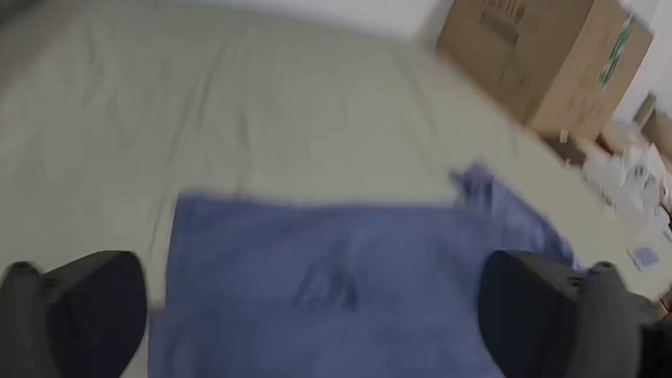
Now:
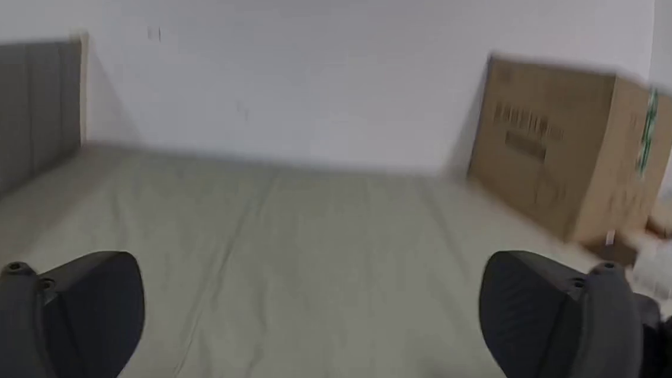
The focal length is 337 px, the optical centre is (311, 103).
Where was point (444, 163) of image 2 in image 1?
[416, 30]
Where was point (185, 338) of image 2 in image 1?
[165, 165]
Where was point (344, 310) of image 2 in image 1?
[318, 144]
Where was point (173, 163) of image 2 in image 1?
[146, 1]
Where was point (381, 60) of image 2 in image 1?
out of view
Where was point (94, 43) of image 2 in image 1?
out of view
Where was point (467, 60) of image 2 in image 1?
out of view
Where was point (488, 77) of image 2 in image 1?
out of view
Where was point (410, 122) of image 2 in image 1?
out of view
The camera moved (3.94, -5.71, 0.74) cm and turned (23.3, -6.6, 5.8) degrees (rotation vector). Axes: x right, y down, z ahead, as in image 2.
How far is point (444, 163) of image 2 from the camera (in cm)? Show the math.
Same point in image 1: (416, 30)
Lens distortion: too large to triangulate
Depth ≈ 126.3 cm
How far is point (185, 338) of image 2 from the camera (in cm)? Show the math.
Same point in image 1: (165, 165)
Lens distortion: too large to triangulate
Depth ≈ 38.2 cm
